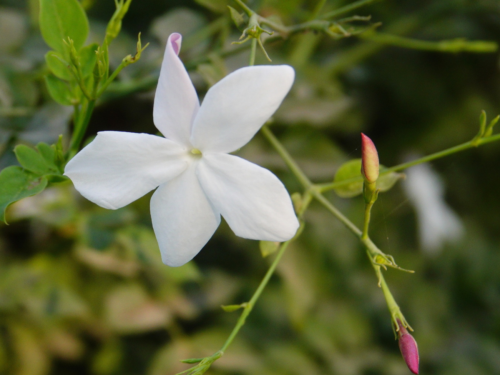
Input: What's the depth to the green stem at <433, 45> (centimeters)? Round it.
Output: Close to 16cm.
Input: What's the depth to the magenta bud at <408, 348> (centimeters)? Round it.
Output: Close to 11cm.
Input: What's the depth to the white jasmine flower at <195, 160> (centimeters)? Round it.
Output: Close to 11cm.
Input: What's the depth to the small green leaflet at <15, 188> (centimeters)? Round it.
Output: Close to 11cm.
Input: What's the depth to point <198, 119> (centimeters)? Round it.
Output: Close to 10cm.
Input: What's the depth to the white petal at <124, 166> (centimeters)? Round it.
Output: Close to 10cm.
